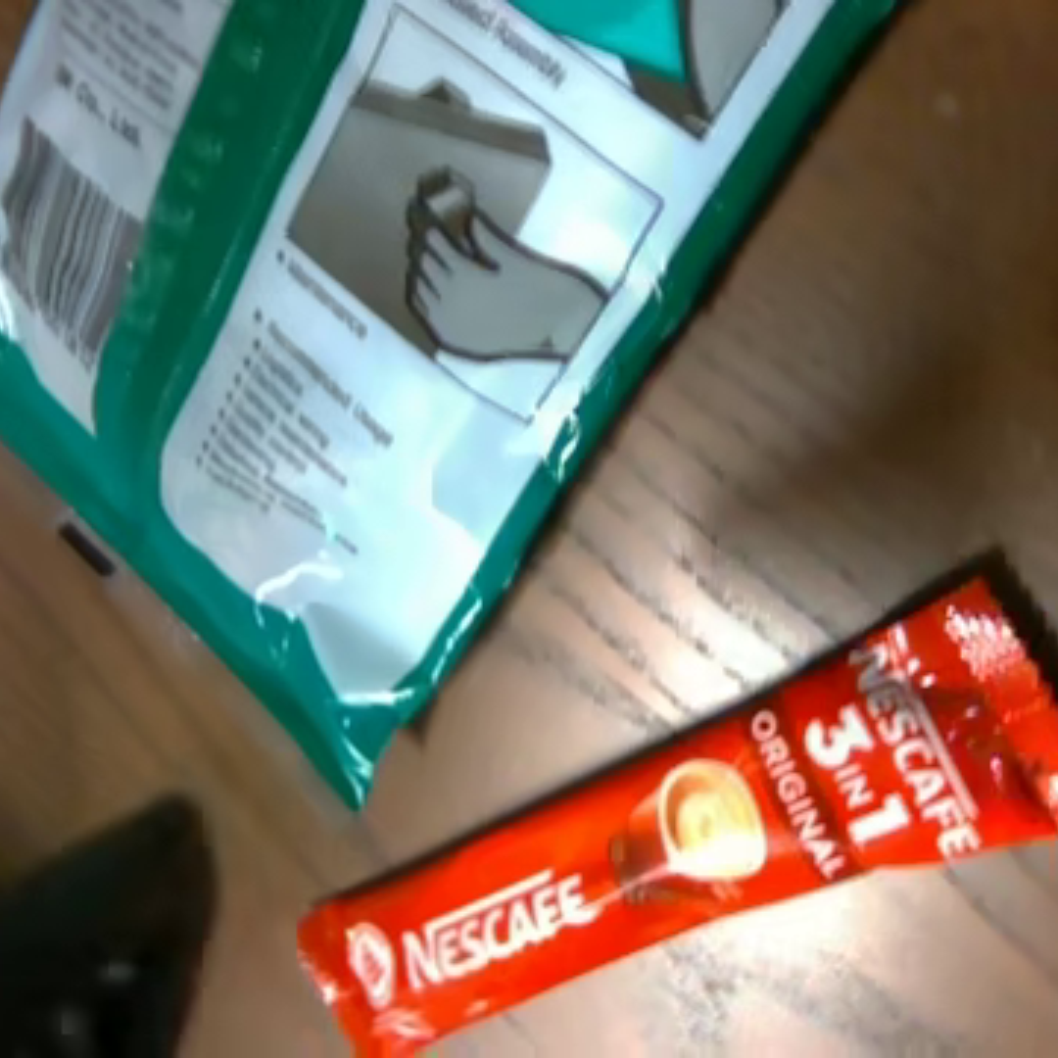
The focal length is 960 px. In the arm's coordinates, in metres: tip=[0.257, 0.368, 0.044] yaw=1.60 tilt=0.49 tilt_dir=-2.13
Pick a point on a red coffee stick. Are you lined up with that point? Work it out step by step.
Red coffee stick: pixel (897, 762)
Spot straight below the gripper: (790, 729)
Error right in the image ≈ 0.015 m
Error up in the image ≈ -0.001 m
Image right, in the arm's axes = (cos(yaw), sin(yaw)) = (cos(1.60), sin(1.60)) = (-0.029, 1.000)
Image up, in the arm's axes = (-sin(yaw), cos(yaw)) = (-1.000, -0.029)
Move = error right × image right + error up × image up = 0.015 × (-0.029, 1.000) + (-0.001) × (-1.000, -0.029) = (0.001, 0.015) m
Target = tip + move = (0.257, 0.368) + (0.001, 0.015) = (0.258, 0.383) m
Length of the move = √(0.001² + 0.015²) = 0.015 m
Lined up (within 0.02 m)? 0.015 < 0.02, so yes
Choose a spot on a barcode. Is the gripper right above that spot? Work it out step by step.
Barcode: pixel (74, 233)
Spot straight below the gripper: (790, 729)
Error right in the image ≈ -0.129 m
Error up in the image ≈ 0.074 m
Image right, in the arm's axes = (cos(yaw), sin(yaw)) = (cos(1.60), sin(1.60)) = (-0.029, 1.000)
Image up, in the arm's axes = (-sin(yaw), cos(yaw)) = (-1.000, -0.029)
Move = error right × image right + error up × image up = -0.129 × (-0.029, 1.000) + 0.074 × (-1.000, -0.029) = (-0.070, -0.131) m
Target = tip + move = (0.257, 0.368) + (-0.070, -0.131) = (0.187, 0.237) m
Length of the move = √((-0.070)² + (-0.131)²) = 0.149 m
Lined up (within 0.02 m)? 0.149 ≥ 0.02, so no
